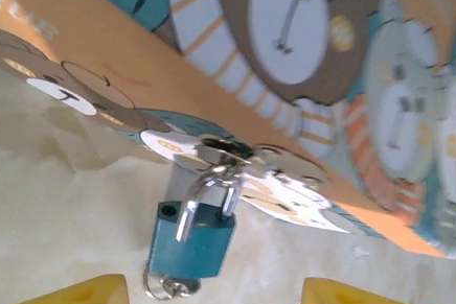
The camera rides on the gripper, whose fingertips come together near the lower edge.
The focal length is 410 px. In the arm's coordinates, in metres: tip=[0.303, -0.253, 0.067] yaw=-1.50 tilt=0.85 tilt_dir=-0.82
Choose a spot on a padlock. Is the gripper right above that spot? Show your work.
Padlock: pixel (190, 247)
Where the gripper would land: (106, 256)
Offset right in the image ≈ 0.012 m
Offset up in the image ≈ 0.006 m
Image right, in the arm's axes = (cos(yaw), sin(yaw)) = (cos(-1.50), sin(-1.50)) = (0.071, -0.997)
Image up, in the arm's axes = (-sin(yaw), cos(yaw)) = (0.997, 0.071)
Move = offset right × image right + offset up × image up = 0.012 × (0.071, -0.997) + 0.006 × (0.997, 0.071) = (0.007, -0.012) m
Target = tip + move = (0.303, -0.253) + (0.007, -0.012) = (0.310, -0.265) m
Length of the move = √(0.007² + (-0.012)²) = 0.014 m
Lined up (within 0.02 m)? 0.014 < 0.02, so yes
